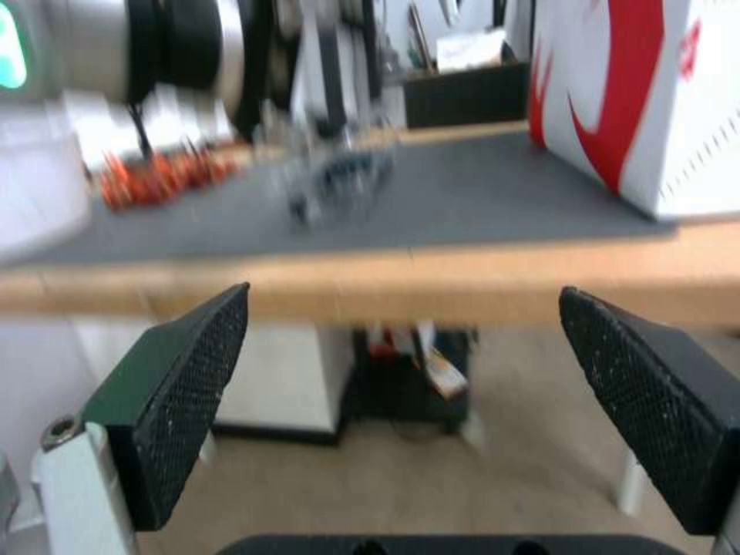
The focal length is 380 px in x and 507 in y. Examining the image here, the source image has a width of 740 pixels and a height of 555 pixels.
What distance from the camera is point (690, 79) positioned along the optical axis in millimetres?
215

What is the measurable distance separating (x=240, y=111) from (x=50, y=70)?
9.4cm

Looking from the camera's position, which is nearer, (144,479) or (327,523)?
(144,479)

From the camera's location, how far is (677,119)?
0.728ft

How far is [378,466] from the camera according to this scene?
113.0 cm

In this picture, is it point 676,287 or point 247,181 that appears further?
point 247,181

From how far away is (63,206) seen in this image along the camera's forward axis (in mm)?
424

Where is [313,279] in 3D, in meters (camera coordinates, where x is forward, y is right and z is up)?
(0.254, -0.039, 0.001)

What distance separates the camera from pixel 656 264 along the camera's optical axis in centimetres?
20.7

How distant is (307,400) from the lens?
1185mm

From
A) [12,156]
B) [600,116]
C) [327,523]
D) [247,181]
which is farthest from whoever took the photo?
[327,523]

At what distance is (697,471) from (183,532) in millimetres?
1252

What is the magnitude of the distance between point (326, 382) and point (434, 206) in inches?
35.10

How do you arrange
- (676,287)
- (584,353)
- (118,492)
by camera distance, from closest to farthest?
(118,492), (584,353), (676,287)

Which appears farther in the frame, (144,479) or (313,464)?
(313,464)

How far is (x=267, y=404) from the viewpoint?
1.233m

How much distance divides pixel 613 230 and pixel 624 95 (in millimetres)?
79

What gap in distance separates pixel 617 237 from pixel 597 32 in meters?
0.135

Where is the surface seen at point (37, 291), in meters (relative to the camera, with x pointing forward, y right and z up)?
(0.315, -0.284, -0.007)

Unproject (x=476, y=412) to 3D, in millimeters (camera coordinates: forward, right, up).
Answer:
(1232, 350, -328)

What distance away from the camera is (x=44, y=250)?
403 mm

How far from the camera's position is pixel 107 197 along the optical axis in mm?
520

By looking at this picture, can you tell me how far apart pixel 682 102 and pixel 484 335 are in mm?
1389
